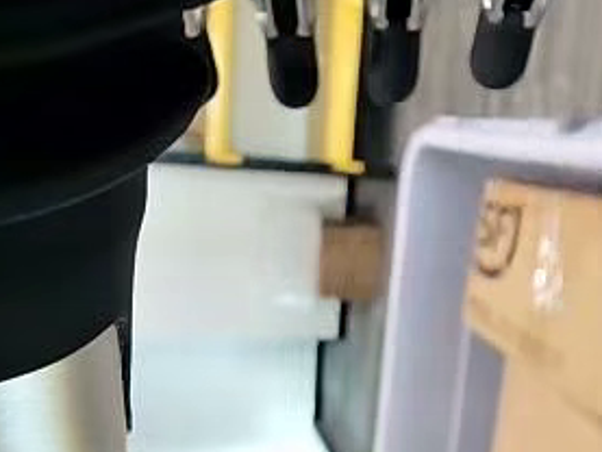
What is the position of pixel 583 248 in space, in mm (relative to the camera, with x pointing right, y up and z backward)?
(160, -13, -376)

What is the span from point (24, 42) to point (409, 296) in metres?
0.554

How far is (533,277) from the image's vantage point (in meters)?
0.431

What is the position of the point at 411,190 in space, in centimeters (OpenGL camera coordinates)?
(9.2, 3.0, -56.0)

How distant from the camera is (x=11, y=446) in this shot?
0.248ft

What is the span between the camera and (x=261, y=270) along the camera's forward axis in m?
1.718

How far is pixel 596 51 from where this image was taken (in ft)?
2.839

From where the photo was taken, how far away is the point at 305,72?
0.181 m

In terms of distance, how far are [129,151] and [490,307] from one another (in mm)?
455

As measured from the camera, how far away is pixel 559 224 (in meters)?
0.397

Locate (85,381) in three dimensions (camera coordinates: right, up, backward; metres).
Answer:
(-0.023, -0.017, -0.078)

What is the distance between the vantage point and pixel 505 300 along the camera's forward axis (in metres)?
0.465

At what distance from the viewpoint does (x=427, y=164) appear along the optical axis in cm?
55.2

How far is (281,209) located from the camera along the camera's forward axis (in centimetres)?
168.1
